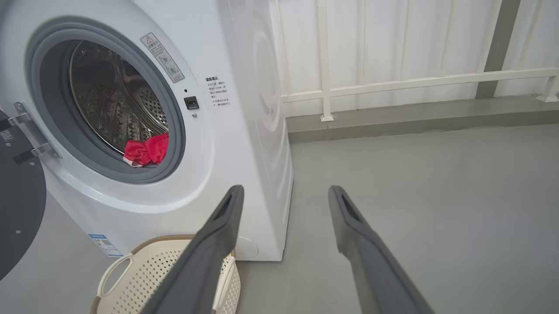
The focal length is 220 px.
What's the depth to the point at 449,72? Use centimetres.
About 109.8 cm
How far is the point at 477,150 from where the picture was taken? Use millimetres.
About 924 mm
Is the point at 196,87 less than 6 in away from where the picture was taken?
No
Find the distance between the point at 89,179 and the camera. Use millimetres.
About 534 mm
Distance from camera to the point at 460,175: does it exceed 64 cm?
Yes
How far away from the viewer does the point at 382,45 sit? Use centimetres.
About 112.0 cm
